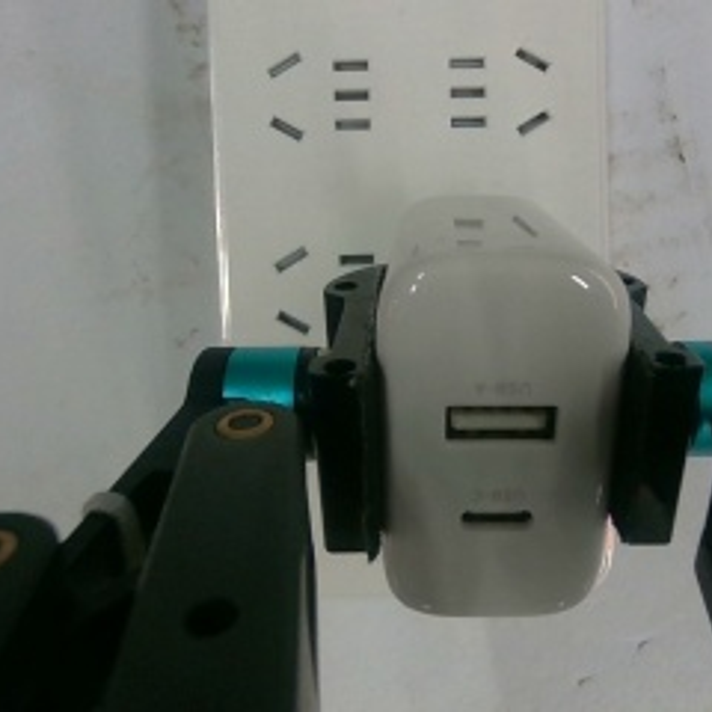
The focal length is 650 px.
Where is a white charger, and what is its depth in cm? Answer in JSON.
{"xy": [502, 324], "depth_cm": 8.1}
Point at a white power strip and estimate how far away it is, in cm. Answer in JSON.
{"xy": [393, 102], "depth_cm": 14.0}
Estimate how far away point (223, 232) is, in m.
0.14
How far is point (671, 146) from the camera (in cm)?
17.1
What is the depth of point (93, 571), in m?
0.06
